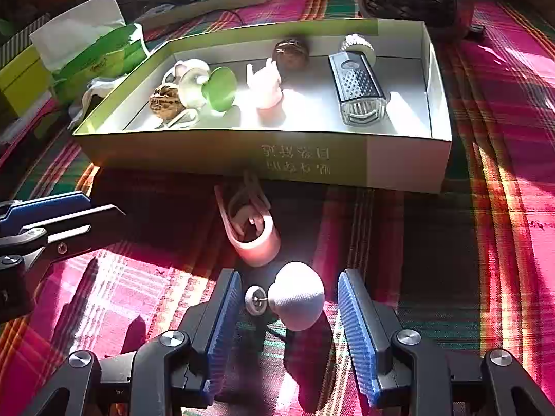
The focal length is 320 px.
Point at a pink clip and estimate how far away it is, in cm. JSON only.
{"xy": [256, 237], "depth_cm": 13.9}
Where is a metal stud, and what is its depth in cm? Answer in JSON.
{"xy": [297, 298], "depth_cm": 10.5}
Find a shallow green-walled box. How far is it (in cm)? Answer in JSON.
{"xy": [207, 154], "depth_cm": 16.5}
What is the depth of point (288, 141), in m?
0.14
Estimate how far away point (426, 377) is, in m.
0.06
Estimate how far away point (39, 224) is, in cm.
10.2
